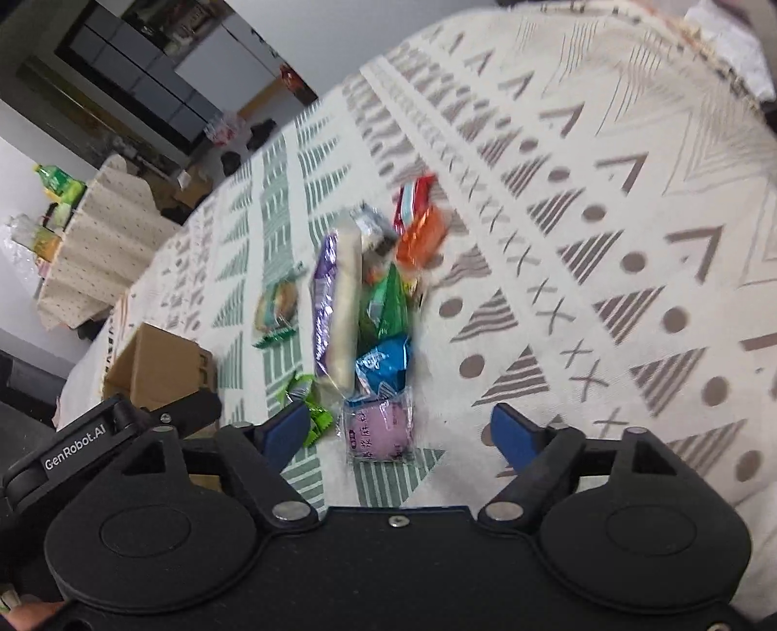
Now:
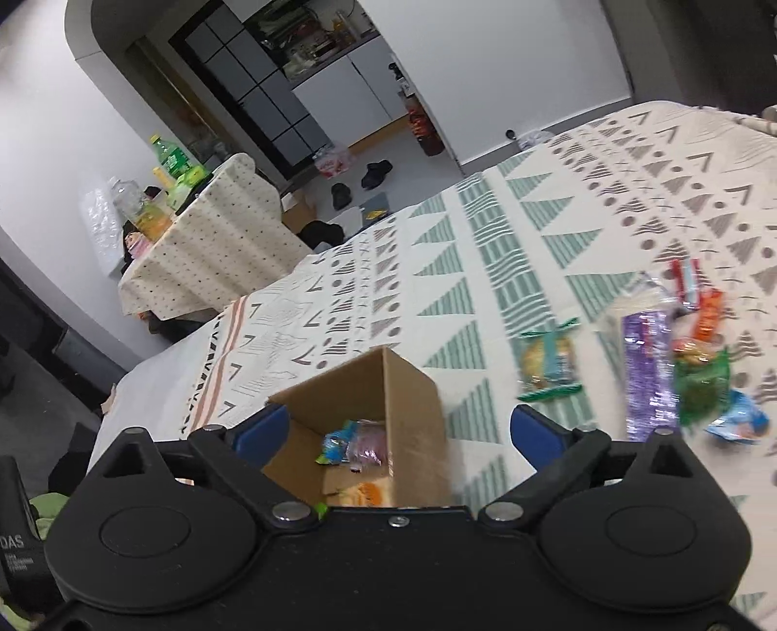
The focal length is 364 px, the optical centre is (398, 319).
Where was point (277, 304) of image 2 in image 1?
[145, 292]
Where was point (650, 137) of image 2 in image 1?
[432, 53]
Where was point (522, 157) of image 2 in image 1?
[316, 105]
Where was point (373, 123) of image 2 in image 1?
[257, 84]
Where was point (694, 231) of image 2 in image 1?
[441, 143]
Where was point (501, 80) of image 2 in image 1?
[358, 21]
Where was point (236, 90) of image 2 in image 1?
[125, 81]
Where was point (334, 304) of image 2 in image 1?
[176, 282]
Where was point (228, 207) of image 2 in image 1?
[104, 212]
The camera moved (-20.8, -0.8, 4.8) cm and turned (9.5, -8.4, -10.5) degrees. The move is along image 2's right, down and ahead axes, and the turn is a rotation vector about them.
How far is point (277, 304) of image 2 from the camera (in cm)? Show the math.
In image 1: (145, 292)
Lens distortion: too large to triangulate
Estimated depth: about 70.4 cm
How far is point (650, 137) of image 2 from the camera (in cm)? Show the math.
In image 1: (432, 53)
Lens distortion: too large to triangulate
Estimated depth: about 39.2 cm
